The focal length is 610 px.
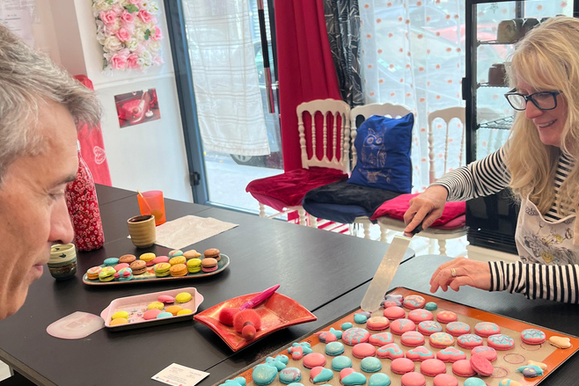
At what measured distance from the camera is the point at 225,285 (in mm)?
1671

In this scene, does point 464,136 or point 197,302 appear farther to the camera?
point 464,136

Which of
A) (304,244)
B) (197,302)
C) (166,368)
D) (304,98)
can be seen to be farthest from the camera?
(304,98)

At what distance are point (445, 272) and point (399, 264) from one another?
0.24 metres

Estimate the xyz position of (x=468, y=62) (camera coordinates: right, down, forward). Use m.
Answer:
(0.87, -0.63, 2.97)

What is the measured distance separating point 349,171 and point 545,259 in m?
2.28

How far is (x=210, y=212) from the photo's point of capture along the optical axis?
93.6 inches

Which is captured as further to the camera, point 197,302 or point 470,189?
point 470,189

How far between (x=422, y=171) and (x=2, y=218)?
313cm

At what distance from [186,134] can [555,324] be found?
4.19 metres

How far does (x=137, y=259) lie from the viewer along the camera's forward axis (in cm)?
188

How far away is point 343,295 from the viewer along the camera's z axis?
154cm

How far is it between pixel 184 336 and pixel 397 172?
222cm

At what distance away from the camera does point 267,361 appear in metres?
1.22

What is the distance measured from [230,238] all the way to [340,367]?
36.4 inches

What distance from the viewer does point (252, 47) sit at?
448 centimetres

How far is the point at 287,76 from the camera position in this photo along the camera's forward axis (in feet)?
13.4

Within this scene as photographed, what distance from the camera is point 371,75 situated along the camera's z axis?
3.79 meters

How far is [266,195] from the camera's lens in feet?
12.3

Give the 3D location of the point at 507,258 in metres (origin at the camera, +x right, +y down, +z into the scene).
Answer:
(1.09, 0.33, 3.06)

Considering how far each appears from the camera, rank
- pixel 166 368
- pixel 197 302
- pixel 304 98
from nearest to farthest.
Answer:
1. pixel 166 368
2. pixel 197 302
3. pixel 304 98

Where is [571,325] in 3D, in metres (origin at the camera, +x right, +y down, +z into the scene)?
(0.61, 0.29, 1.31)

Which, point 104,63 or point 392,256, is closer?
point 392,256
